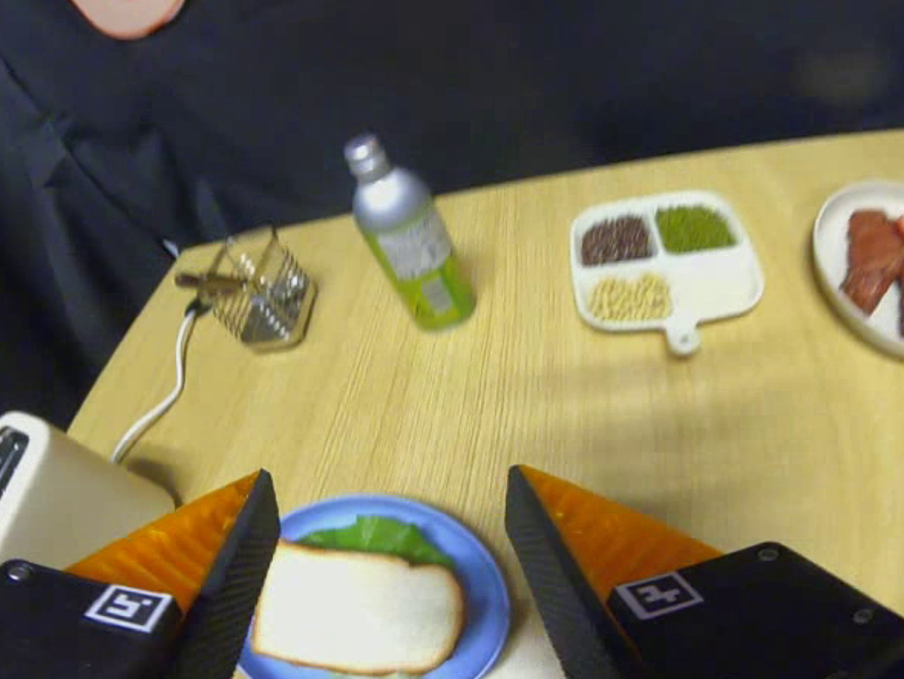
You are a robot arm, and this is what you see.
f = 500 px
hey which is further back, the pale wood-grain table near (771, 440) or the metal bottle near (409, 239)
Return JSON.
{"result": "metal bottle"}
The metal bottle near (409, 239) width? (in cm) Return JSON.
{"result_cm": 5.8}
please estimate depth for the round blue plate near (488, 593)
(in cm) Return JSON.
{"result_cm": 22.9}
